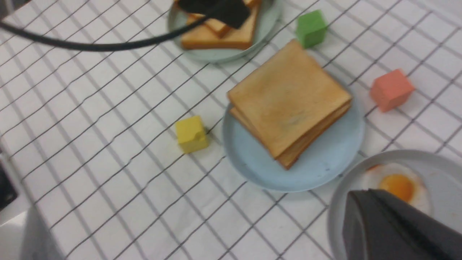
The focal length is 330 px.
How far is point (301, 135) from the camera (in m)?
0.401
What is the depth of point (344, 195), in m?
0.401
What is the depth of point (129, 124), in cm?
50.0
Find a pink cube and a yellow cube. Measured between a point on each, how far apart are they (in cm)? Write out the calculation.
Pink cube: at (392, 89), depth: about 42.0 cm
Yellow cube: at (193, 142), depth: about 44.1 cm
Gap across the image: about 26.6 cm
Depth gap = 44.1 - 42.0 = 2.1 cm
Straight-line distance = sqrt(gap across the image^2 + depth gap^2) = sqrt(26.6^2 + 2.1^2) = 26.7 cm
